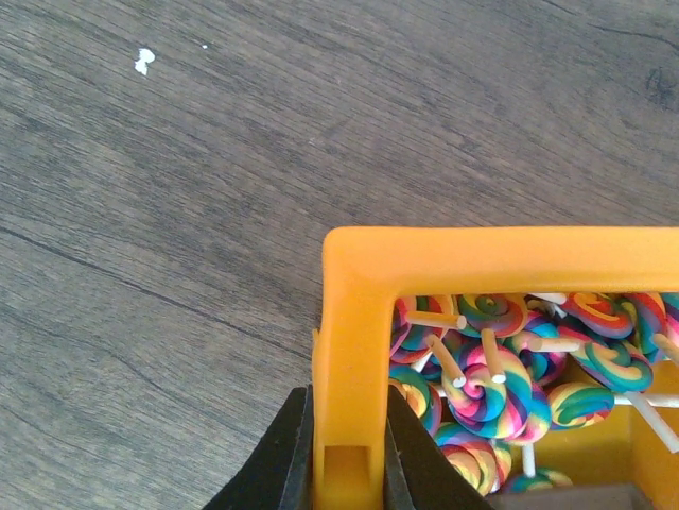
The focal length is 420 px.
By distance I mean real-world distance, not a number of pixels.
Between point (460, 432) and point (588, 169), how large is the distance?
10.0 cm

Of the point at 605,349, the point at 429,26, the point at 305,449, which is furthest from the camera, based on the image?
the point at 429,26

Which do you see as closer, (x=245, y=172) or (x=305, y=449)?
(x=305, y=449)

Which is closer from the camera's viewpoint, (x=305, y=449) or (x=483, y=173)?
(x=305, y=449)

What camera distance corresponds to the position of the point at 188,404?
0.13 meters

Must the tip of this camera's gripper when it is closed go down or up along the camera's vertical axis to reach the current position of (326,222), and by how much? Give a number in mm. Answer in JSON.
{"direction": "up", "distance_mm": 46}

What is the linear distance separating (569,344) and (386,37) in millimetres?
113

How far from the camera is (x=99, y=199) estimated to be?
131 mm

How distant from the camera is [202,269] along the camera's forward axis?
0.13 metres

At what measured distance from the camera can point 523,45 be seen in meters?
0.14

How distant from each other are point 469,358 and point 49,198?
0.14 metres

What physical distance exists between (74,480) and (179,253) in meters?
0.08

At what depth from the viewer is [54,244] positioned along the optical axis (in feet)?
0.42

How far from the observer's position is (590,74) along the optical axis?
0.14 meters

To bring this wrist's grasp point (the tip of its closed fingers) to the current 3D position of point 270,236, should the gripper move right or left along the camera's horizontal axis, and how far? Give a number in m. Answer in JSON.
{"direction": "left", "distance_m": 0.025}

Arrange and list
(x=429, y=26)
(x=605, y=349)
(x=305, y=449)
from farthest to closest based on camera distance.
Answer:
(x=429, y=26)
(x=605, y=349)
(x=305, y=449)

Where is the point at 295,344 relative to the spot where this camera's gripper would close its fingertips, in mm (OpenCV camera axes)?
(-16, -7, 41)

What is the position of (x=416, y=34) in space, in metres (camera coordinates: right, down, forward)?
(0.025, -0.076, 0.139)

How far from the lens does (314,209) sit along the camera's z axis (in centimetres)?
13.7

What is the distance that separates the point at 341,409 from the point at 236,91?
0.11 meters

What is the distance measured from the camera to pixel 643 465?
13.6cm

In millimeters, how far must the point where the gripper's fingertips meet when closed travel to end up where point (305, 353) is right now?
44

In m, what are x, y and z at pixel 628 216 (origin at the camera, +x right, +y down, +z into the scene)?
(0.101, -0.015, 0.146)

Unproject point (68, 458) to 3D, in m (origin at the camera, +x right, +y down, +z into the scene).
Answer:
(-0.087, 0.063, 0.130)

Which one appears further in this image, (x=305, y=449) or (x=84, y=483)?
(x=84, y=483)

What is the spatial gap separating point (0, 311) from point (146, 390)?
0.167 feet

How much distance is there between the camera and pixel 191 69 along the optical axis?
0.437 feet
